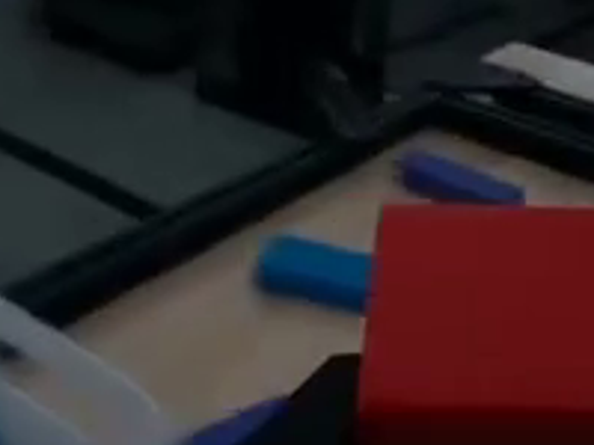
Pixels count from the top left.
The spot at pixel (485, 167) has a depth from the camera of 57.5 centimetres.
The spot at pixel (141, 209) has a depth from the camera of 218.7 centimetres.
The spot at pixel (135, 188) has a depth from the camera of 229.8 centimetres.
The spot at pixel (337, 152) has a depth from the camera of 56.1 centimetres.
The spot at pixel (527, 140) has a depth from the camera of 58.7 centimetres.
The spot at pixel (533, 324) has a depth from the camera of 8.9 centimetres.
